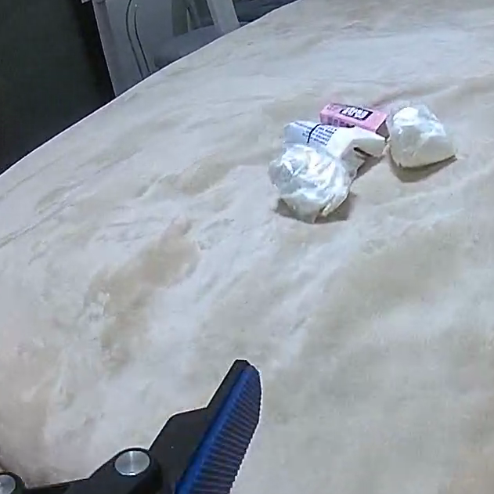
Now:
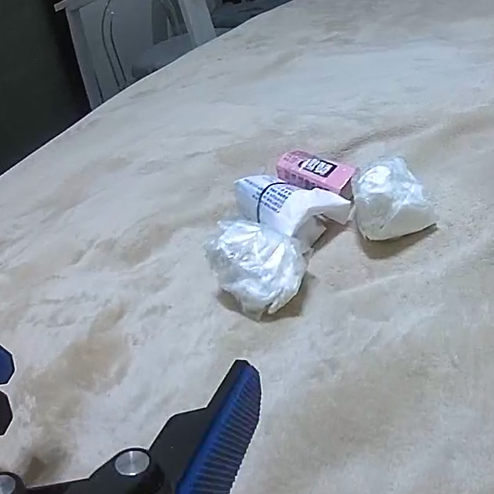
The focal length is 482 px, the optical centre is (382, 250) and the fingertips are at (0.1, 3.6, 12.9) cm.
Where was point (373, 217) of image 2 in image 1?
[405, 146]
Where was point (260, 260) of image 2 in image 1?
[316, 172]
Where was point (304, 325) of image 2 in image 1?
[352, 224]
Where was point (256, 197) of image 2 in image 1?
[306, 134]
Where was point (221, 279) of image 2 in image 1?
[281, 191]
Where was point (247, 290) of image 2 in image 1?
[305, 196]
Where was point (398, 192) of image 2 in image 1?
[425, 126]
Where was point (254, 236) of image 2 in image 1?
[310, 155]
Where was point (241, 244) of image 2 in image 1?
[300, 161]
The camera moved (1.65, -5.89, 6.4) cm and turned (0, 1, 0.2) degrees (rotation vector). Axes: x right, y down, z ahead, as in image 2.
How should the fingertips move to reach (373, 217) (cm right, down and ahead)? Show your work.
Match in image 1: (405, 146)
Lens distortion: small
Without the rotation = (405, 146) rotated by (0, -1, -0.2) degrees = (396, 146)
Disparity in y = 146 − 217 = -71 px
Pixels from centre = 146 − 250 = -104 px
Depth = (focal length × move down − pixels from centre × move ahead) / disparity = (482 × (-5.89) − (-104) × 6.4) / (-71) = (-2838.98 − (-665.6)) / (-71) = -2173.38 / (-71) = 30.6 cm
Right of the camera = (x − centre x) × depth / focal length = (373 − 382) × 30.6 / 482 = -0.6 cm
Down from the camera = (y − centre y) × depth / focal length = (217 − 250) × 30.6 / 482 = -2.1 cm
From the fingertips = (right, down, depth) − fingertips = (-0.6, -2.1, 30.6) − (0.1, 3.6, 12.9) = (-0.7, -5.7, 17.7) cm
Is that point where the fingertips would close? no
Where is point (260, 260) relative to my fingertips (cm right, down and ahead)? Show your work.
Match in image 1: (316, 172)
Lens distortion: small
Without the rotation = (316, 172) rotated by (0, -1, -0.2) degrees = (307, 172)
Disparity in y = 172 − 260 = -88 px
Pixels from centre = 172 − 250 = -78 px
Depth = (focal length × move down − pixels from centre × move ahead) / disparity = (482 × (-5.89) − (-78) × 6.4) / (-88) = (-2838.98 − (-499.2)) / (-88) = -2339.78 / (-88) = 26.6 cm
Right of the camera ≈ -6.9 cm
Down from the camera ≈ 0.5 cm
From the fingertips = (right, down, depth) − fingertips = (-6.9, 0.5, 26.6) − (0.1, 3.6, 12.9) = (-7.0, -3.1, 13.7) cm
Is that point where the fingertips would close? no
